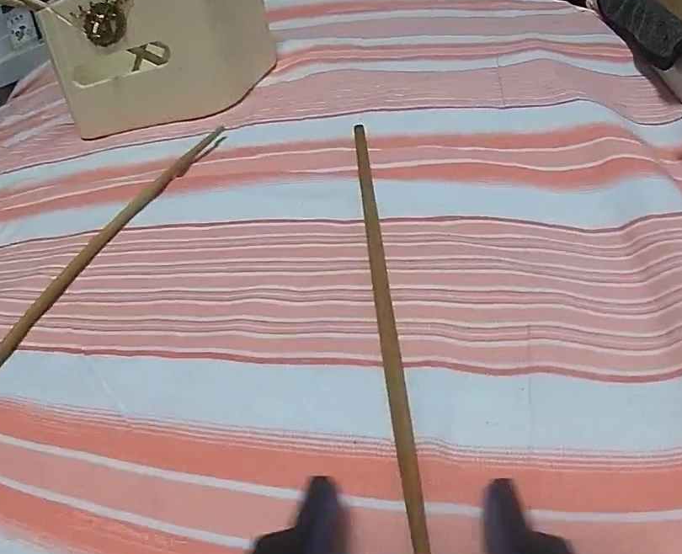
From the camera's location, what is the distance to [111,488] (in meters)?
0.143

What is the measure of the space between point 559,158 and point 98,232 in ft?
0.787

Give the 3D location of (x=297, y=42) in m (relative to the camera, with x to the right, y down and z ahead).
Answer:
(-0.047, -0.227, 0.465)

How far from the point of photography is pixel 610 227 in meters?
0.192

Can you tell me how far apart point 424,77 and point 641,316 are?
24.6 cm

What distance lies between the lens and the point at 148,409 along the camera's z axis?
165mm

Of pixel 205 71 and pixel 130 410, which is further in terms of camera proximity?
pixel 205 71

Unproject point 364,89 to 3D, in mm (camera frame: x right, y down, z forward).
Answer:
(13, -128, 338)

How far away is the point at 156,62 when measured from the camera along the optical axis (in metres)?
0.337

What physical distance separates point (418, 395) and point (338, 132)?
0.187 m

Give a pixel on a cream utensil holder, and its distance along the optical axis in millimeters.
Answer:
[166,36], 323 millimeters

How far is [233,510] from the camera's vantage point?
13.2cm

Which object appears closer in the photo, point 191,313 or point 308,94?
point 191,313

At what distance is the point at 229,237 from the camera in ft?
0.761

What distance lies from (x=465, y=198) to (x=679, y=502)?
15.4 centimetres

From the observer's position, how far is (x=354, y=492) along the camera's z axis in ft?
0.426

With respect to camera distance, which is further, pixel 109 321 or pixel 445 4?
pixel 445 4

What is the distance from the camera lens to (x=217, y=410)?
160 millimetres
